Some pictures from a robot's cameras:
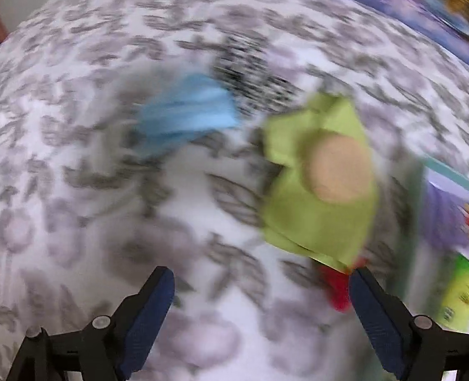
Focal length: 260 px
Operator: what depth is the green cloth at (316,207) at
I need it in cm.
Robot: Approx. 17.0 centimeters.
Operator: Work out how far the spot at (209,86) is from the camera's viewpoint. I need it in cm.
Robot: Approx. 20.5 centimeters.
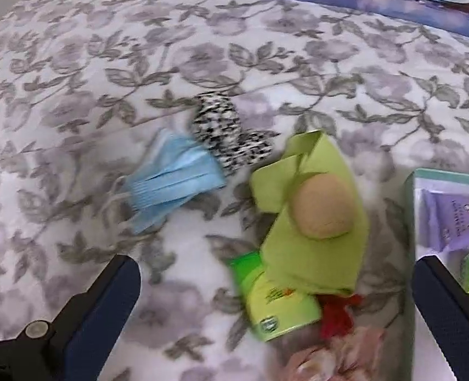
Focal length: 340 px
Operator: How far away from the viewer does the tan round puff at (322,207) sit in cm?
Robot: Approx. 24.3 centimeters.
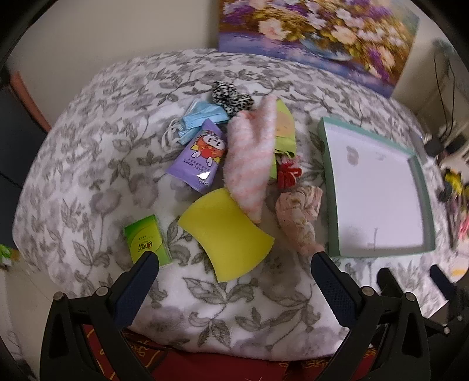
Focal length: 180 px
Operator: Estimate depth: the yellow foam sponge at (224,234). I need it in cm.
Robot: Approx. 19.3 centimeters.
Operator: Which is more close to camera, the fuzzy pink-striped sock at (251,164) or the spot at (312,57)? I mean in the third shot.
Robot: The fuzzy pink-striped sock at (251,164).
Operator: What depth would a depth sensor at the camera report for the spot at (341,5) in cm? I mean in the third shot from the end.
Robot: Approx. 29.1 centimeters.
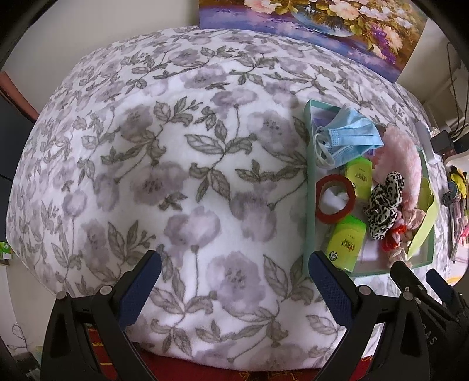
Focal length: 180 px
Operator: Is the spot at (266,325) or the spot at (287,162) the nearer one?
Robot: The spot at (266,325).
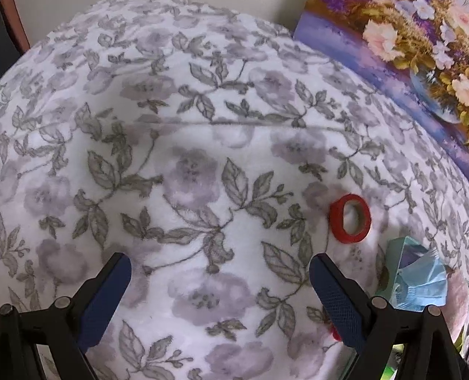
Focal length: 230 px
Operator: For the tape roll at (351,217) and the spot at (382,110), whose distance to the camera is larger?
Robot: The spot at (382,110).
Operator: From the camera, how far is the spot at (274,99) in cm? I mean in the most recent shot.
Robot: Approx. 28.8 centimeters.
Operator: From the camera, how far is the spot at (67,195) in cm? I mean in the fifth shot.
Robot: Approx. 19.9 centimeters.
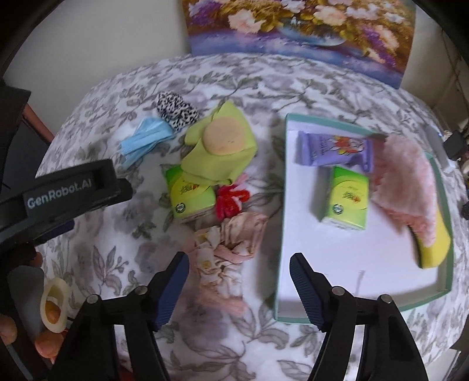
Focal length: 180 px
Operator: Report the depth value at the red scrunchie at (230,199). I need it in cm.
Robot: Approx. 18.1 centimeters.
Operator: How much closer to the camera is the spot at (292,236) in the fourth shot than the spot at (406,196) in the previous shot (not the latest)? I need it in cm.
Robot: 7.6 centimeters.
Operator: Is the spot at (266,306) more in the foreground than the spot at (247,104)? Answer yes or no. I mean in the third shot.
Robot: Yes.
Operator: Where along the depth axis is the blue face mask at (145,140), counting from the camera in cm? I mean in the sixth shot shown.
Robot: Approx. 21.9 centimeters.
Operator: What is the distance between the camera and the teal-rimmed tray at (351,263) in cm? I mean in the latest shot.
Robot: Approx. 16.2 centimeters.
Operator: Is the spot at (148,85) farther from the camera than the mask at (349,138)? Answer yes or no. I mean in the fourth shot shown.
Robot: Yes.
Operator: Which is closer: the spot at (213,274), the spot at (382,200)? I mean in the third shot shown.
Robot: The spot at (213,274).
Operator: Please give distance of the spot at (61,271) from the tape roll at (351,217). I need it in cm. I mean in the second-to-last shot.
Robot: Approx. 33.0 centimeters.
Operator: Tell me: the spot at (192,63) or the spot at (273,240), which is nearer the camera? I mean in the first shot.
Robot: The spot at (273,240).
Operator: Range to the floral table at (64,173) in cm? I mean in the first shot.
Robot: Approx. 20.5 centimeters.
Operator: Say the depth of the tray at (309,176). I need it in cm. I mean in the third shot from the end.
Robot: Approx. 20.4 centimeters.
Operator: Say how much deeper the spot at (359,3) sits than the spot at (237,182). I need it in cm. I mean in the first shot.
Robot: Approx. 9.8 centimeters.
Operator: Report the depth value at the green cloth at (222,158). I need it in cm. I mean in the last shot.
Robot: Approx. 19.9 centimeters.
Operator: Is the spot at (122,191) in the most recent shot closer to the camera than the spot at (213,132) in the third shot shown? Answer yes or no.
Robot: Yes.
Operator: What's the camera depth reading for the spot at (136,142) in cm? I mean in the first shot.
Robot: Approx. 21.3 centimeters.
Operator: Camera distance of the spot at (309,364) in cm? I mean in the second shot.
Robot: Approx. 19.9 centimeters.
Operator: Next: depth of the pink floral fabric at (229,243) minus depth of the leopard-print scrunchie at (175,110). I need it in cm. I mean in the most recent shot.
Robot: Approx. -4.1 centimeters.
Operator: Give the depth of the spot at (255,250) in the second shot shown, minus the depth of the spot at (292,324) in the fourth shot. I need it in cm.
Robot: 9.4 centimeters.
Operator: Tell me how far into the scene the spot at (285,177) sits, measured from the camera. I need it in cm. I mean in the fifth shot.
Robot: Approx. 24.9 centimeters.
